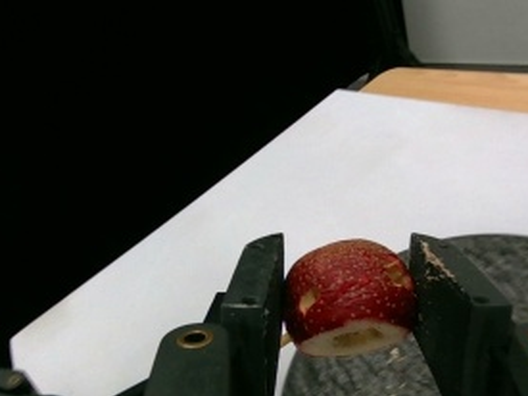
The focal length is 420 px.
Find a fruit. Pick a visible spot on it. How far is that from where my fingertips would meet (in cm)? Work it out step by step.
Where the fingertips would meet: pixel (345, 254), depth ≈ 11.2 cm
Fruit: pixel (350, 302), depth ≈ 8.3 cm
Forward = object depth − fingertip depth = 8.3 − 11.2 = -2.9 cm
Right of the fingertips ≈ -0.1 cm
Down from the fingertips ≈ 0.8 cm
Straight-line distance = √(forward² + right² + down²) = √((-2.9)² + (-0.1)² + 0.8²) = 3.0 cm
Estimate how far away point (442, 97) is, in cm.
47.2
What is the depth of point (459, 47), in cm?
131.3
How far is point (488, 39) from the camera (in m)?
1.246
